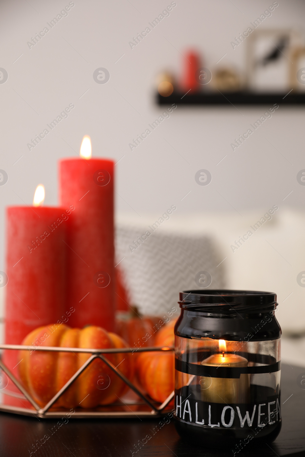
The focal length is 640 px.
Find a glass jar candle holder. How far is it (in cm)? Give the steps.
Location: (227, 368)
Endpoints: (226, 291), (233, 451)
Span in pixels = √((233 − 226)² + (451 − 291)²) = 160 px
True span ≈ 13.0 cm
Distance = focal length × true span / span in pixels = 640 × 13.0 / 160 = 52.0 cm
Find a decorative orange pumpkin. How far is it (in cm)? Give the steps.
Location: (67, 364)
Endpoints: (20, 360), (132, 373)
Span in pixels = √((132 − 20)² + (373 − 360)²) = 113 px
True span ≈ 10.5 cm
Distance = focal length × true span / span in pixels = 640 × 10.5 / 113 = 59.5 cm
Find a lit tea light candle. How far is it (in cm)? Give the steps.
Location: (225, 384)
Endpoints: (222, 339), (227, 402)
Span in pixels = √((227 − 222)² + (402 − 339)²) = 63 px
True span ≈ 5.1 cm
Distance = focal length × true span / span in pixels = 640 × 5.1 / 63 = 51.8 cm
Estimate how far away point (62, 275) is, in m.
0.644
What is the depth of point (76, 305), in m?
0.649
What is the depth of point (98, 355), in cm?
57.2
